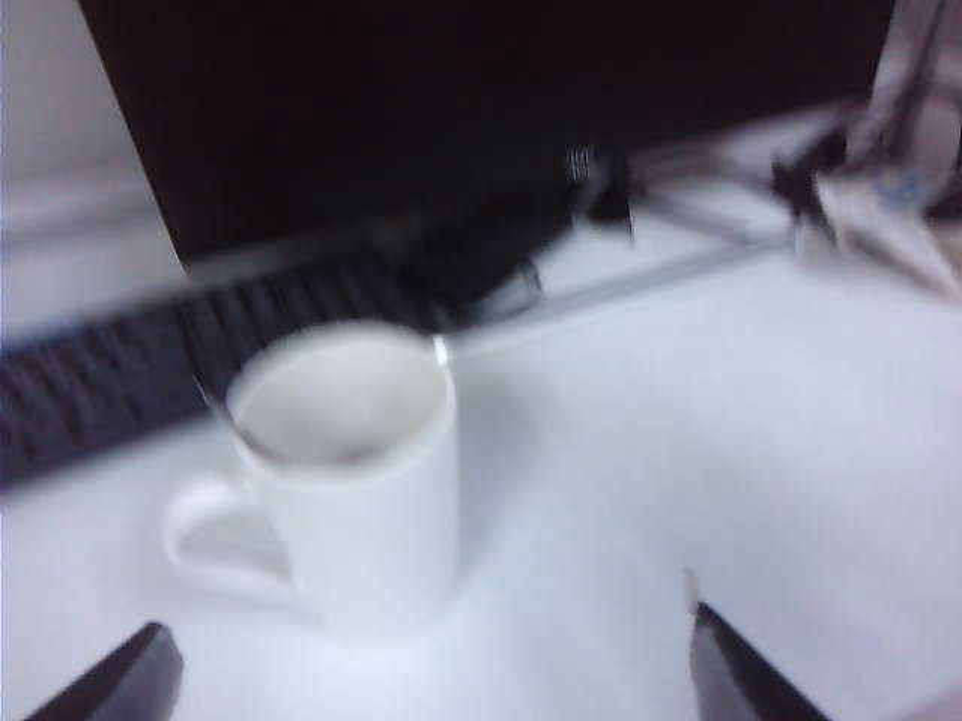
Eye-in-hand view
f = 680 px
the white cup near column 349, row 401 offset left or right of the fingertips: 58 millimetres left.
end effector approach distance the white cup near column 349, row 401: 195 millimetres.
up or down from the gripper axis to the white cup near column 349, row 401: Down.
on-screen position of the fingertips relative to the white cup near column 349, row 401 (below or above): Below.
